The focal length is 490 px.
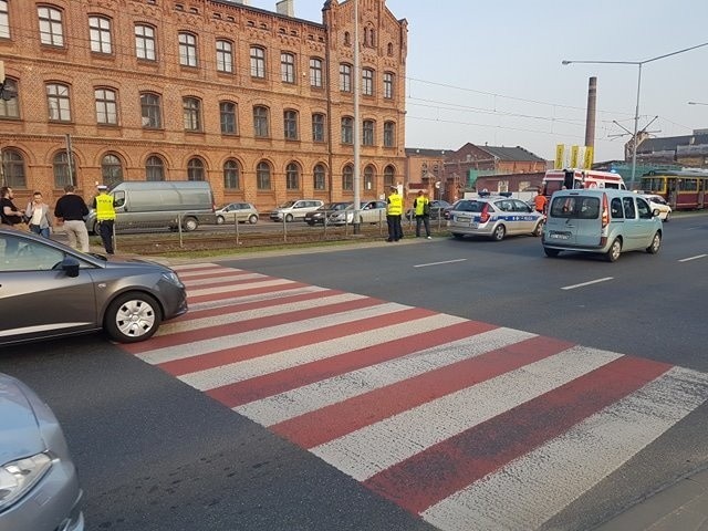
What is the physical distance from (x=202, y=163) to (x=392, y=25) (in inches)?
838

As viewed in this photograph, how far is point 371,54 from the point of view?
42.0m

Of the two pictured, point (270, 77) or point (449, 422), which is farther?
point (270, 77)

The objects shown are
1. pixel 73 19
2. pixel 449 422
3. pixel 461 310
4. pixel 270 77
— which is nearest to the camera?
pixel 449 422

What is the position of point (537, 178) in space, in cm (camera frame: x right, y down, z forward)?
(2367, -1123, 6391)

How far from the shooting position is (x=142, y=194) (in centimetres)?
2353

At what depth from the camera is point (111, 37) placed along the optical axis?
1193 inches

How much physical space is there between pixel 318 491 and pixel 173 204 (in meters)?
23.4

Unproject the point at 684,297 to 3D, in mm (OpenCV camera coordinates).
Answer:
(5745, 549, 8602)

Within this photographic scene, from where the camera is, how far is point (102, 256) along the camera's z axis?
20.4 ft

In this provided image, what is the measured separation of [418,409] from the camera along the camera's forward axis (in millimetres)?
4074

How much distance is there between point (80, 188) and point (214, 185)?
27.8 feet

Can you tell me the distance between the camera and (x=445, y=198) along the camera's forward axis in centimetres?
4866

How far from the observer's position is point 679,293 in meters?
8.88

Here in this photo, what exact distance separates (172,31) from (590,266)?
3088 cm

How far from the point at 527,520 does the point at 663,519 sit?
736 mm

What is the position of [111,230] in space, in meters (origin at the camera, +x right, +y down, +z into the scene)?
(-6.87, -0.99, 13.98)

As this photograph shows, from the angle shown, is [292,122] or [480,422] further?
[292,122]

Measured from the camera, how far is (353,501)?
2.88 metres

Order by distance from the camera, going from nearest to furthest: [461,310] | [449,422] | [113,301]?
1. [449,422]
2. [113,301]
3. [461,310]

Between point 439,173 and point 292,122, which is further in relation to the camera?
point 439,173

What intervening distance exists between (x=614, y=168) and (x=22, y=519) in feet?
177

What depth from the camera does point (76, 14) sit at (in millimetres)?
28859
